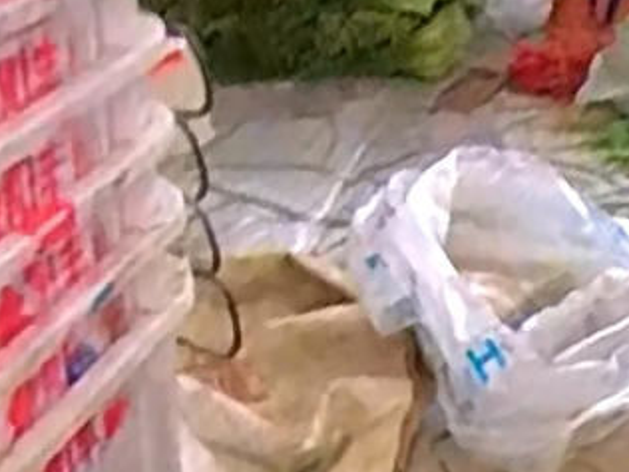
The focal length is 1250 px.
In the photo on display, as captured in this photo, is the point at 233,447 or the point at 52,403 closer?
the point at 52,403

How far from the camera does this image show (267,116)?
8.043 ft

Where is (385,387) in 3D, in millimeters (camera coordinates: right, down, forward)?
(88, 188, 1552)

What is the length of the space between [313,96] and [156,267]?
146.9cm

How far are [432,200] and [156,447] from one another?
2.603ft

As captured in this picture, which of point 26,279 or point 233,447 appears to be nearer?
point 26,279

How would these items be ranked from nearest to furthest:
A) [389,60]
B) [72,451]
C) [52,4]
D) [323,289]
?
[52,4] < [72,451] < [323,289] < [389,60]

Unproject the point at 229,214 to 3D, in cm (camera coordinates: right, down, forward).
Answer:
(-14.0, -3.6, 209.9)

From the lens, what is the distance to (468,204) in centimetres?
190.3

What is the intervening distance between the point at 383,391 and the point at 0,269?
29.25 inches

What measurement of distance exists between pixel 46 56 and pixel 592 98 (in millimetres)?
1671

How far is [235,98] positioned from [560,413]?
1236mm

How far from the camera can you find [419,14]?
9.090 ft

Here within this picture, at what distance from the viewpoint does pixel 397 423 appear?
1515mm

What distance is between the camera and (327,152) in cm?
237.3

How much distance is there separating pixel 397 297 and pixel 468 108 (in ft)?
3.39

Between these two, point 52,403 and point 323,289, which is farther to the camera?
point 323,289

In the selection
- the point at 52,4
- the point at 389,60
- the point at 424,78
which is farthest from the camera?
the point at 389,60

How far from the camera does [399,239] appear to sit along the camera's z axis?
1.66 metres

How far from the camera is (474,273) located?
5.766ft

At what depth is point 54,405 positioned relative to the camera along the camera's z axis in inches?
39.33

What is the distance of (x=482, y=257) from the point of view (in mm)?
1762

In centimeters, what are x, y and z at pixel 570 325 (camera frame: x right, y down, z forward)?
(32.8, 11.5, 159.5)
